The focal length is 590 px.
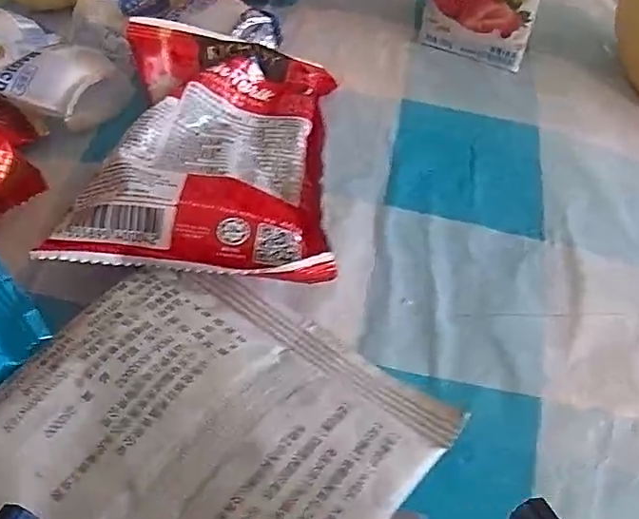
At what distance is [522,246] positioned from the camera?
186mm

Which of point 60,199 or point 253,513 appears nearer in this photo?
point 253,513

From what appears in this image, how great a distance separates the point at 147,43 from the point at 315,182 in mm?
76

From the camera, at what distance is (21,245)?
0.182 metres

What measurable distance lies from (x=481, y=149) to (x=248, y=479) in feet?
0.485

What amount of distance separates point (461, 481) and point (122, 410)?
0.088m

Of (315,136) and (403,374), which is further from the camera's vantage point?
(315,136)

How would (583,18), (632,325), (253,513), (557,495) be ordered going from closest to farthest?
1. (253,513)
2. (557,495)
3. (632,325)
4. (583,18)

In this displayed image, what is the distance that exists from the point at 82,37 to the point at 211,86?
0.097 metres

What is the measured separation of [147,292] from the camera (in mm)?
152

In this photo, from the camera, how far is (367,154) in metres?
0.207

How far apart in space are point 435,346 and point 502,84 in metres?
0.130

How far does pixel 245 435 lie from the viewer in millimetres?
126

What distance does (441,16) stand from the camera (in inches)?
9.12

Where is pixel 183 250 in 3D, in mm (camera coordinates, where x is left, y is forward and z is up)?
(35, 150, 3)

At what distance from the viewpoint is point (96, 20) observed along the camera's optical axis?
23.0 centimetres

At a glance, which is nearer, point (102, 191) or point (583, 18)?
point (102, 191)

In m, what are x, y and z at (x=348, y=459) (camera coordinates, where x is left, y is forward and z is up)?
(-0.007, 0.124, -0.044)

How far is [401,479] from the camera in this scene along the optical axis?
121 mm

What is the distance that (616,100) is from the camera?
23.5 centimetres

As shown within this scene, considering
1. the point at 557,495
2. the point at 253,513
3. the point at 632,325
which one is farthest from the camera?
the point at 632,325

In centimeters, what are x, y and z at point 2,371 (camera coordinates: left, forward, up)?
(8.2, 13.3, -2.7)

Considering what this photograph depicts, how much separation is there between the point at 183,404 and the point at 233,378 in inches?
0.53
